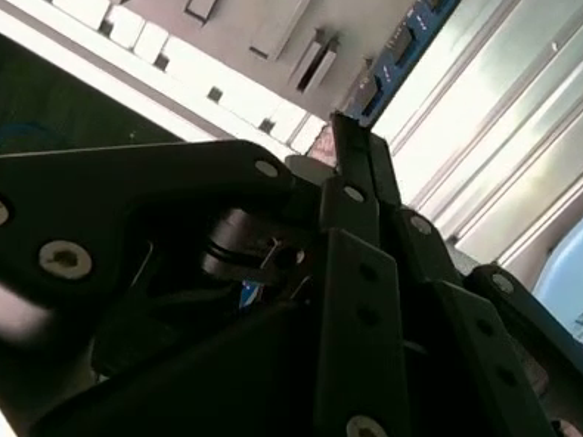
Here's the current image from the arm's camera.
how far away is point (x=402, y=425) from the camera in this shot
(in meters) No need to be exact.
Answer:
0.07 meters.
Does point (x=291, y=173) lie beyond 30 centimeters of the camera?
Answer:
No.
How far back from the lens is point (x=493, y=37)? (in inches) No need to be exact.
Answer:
14 inches.
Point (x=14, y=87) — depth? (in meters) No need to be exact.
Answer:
1.25 meters.
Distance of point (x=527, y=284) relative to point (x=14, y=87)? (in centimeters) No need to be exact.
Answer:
117 centimeters.
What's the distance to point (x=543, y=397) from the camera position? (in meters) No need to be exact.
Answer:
0.11 meters.
